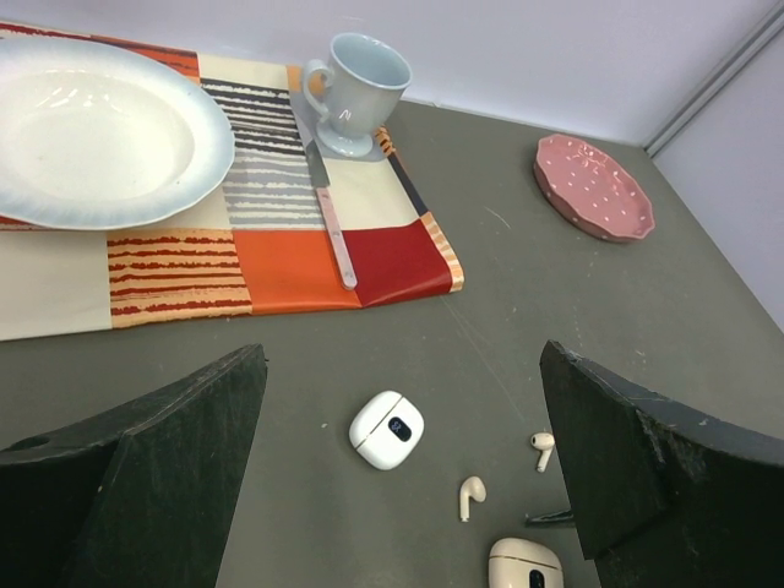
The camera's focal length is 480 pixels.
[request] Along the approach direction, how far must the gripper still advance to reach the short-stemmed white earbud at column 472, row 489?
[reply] 0.034 m.
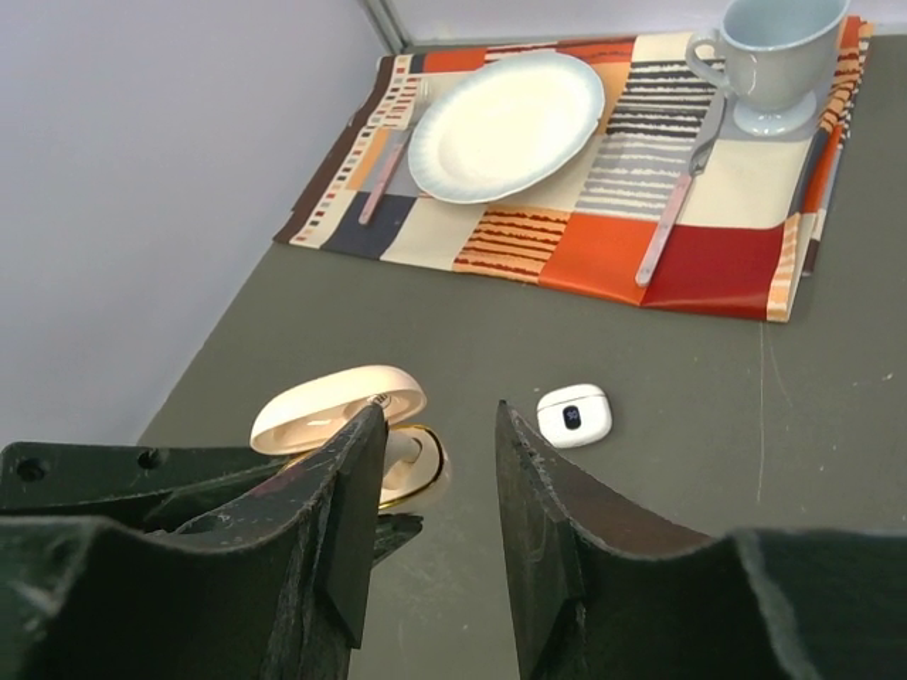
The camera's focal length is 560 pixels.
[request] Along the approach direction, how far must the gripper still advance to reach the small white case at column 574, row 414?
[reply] 0.142 m.
